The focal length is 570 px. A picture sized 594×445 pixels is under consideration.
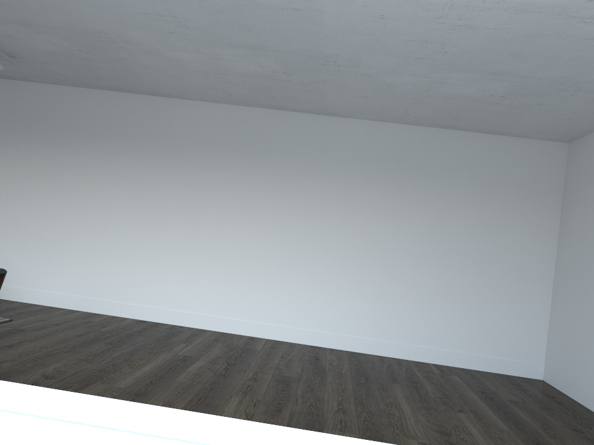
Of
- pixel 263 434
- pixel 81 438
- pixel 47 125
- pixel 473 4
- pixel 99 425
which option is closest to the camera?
pixel 99 425

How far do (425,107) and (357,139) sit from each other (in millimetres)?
1298

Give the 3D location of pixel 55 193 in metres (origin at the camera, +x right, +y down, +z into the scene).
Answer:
(-3.53, -0.42, 8.23)

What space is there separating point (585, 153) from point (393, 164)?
7.87 ft

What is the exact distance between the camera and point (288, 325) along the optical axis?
7.93 metres

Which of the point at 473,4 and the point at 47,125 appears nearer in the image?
the point at 473,4

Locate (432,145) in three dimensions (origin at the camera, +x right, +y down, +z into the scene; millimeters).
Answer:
(1888, -1078, 7926)

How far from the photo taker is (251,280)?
315 inches

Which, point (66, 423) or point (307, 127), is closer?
point (66, 423)

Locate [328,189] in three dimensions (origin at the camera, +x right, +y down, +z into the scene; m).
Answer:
(0.44, -0.47, 7.98)

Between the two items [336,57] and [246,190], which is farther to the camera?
[246,190]

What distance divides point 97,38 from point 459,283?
17.9 feet

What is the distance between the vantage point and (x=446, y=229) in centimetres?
786

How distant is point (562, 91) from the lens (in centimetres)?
569

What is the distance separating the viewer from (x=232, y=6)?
4618 mm

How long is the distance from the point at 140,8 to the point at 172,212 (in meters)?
3.67

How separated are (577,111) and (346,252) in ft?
10.9

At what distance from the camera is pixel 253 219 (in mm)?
8031

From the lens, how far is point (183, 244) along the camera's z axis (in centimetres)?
808

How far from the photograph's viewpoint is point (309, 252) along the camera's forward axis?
26.1 ft

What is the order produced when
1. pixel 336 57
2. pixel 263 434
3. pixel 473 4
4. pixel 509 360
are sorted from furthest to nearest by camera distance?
pixel 509 360, pixel 336 57, pixel 473 4, pixel 263 434

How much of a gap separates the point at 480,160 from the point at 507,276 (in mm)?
1629

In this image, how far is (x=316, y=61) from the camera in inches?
225
